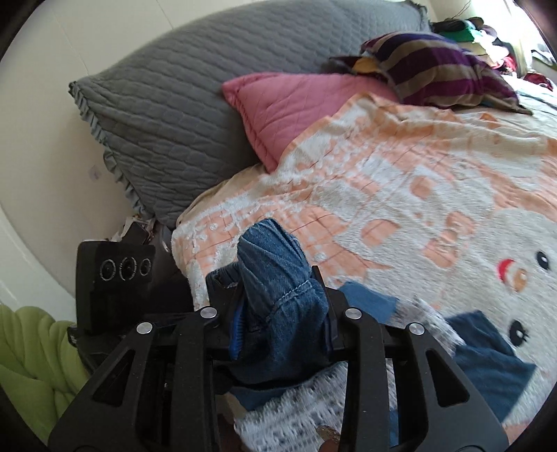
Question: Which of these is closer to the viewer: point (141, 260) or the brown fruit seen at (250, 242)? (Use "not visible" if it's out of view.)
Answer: not visible

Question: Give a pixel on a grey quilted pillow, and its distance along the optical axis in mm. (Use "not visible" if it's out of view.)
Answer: (174, 104), 499 mm

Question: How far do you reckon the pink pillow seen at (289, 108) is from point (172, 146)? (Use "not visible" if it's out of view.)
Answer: 344 mm

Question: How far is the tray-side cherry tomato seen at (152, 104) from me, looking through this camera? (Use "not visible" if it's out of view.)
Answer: not visible

